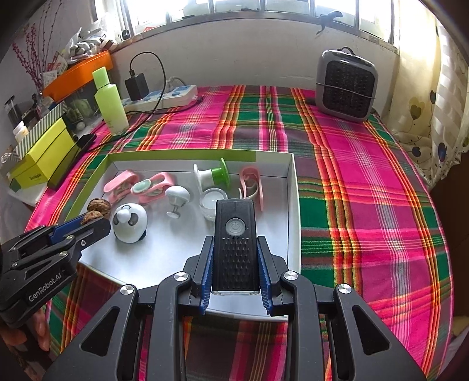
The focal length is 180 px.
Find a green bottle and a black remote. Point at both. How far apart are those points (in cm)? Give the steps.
Green bottle: pixel (108, 98), depth ≈ 24.9 cm
Black remote: pixel (235, 250), depth ≈ 10.5 cm
Difference across the image ≈ 33.0 cm
Depth difference = 24.9 − 10.5 = 14.4 cm
Straight-line distance = √(difference across the image² + depth difference²) = √(33.0² + 14.4²) = 36.0 cm
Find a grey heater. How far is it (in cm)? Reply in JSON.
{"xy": [347, 78], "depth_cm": 21.5}
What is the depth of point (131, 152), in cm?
19.9
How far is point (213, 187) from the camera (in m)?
0.174
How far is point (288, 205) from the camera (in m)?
0.171
